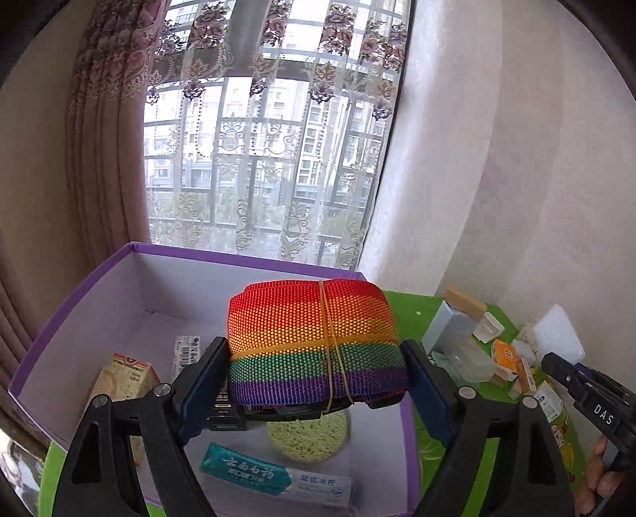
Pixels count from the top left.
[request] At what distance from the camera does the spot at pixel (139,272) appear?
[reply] 26.3 centimetres
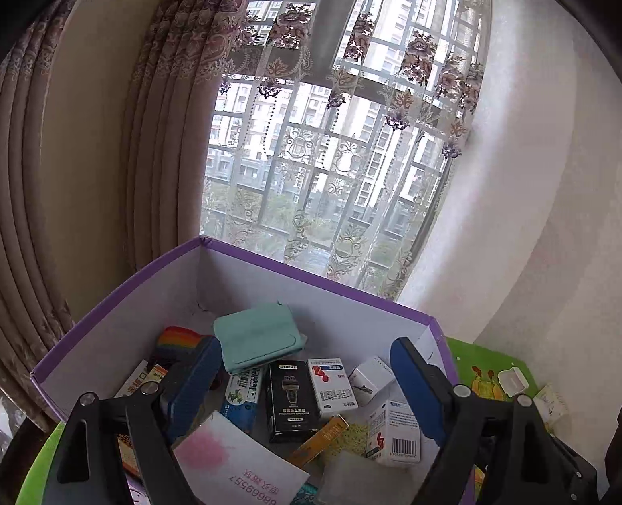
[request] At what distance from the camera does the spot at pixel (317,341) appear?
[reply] 29.1 centimetres
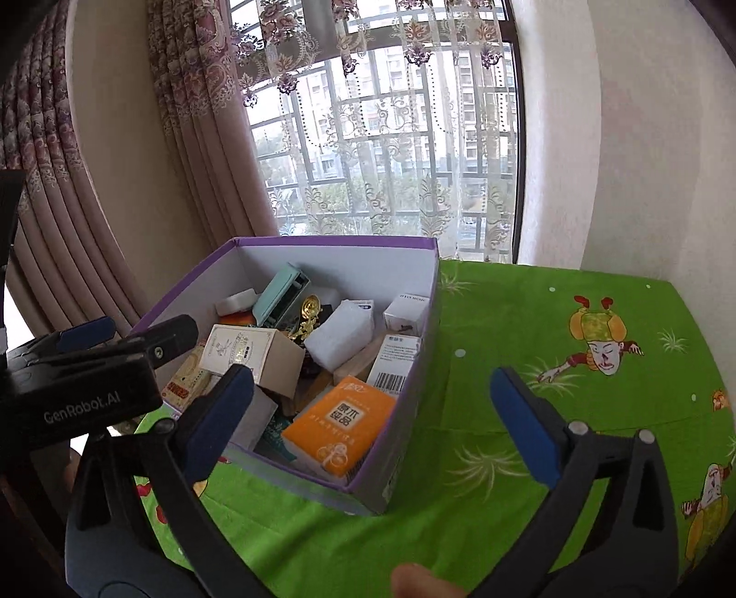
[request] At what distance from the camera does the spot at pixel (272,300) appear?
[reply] 32.0 centimetres
